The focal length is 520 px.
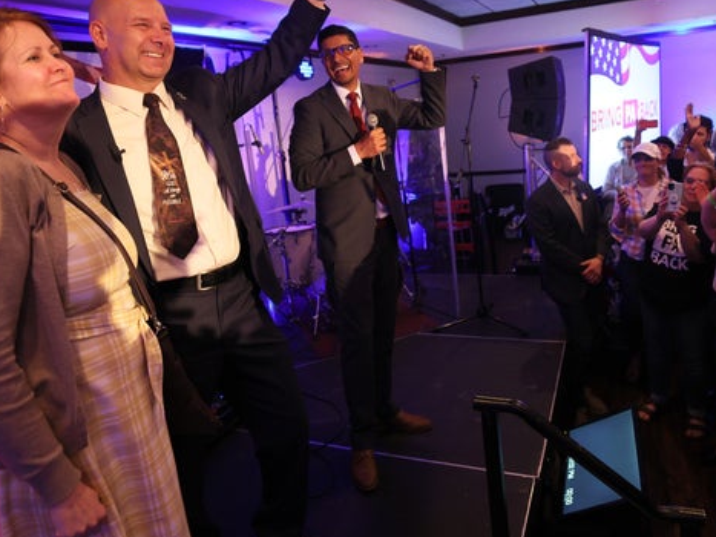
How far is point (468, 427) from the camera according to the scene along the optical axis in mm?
2802

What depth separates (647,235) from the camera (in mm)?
2881

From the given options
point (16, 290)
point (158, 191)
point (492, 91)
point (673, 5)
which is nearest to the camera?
point (16, 290)

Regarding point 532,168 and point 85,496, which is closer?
point 85,496

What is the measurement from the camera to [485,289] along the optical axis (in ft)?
17.9

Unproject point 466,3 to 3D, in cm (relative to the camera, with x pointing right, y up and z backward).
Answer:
(153, 369, -690)

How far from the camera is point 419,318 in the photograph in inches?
190

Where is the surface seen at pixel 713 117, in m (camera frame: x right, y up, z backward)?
(5.83, 2.46, -7.84)

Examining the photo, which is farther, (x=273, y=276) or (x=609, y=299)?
(x=609, y=299)

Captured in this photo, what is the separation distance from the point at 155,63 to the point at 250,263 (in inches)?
26.1

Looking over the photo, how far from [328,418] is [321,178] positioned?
1.56m

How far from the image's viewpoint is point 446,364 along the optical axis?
3.63 meters

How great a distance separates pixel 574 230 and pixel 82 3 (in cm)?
368

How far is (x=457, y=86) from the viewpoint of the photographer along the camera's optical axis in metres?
9.61

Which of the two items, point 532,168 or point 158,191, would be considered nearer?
point 158,191

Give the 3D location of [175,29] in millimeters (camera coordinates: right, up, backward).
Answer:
(-1678, 2228, -4883)

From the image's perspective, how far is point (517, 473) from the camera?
237 cm

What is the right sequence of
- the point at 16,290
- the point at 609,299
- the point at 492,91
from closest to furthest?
the point at 16,290
the point at 609,299
the point at 492,91

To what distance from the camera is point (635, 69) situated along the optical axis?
6.29 meters

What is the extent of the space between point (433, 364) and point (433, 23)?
5.34 meters

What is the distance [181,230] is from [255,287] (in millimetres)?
332

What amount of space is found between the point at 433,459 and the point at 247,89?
1.87 metres

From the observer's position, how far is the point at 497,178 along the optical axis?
30.8ft
